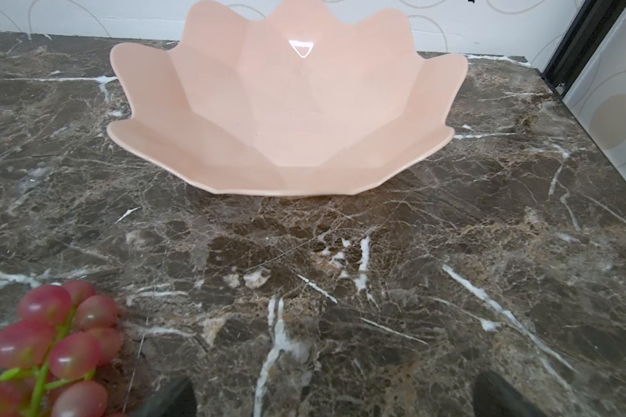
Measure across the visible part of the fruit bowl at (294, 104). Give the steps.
Actual size ~ 23.0 cm
Edges: (123, 87), (453, 99)
Size in pixels = sqrt((453 - 123)**2 + (99 - 87)**2) = 330 px
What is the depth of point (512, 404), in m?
0.076
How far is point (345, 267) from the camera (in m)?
0.191
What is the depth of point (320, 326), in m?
0.168
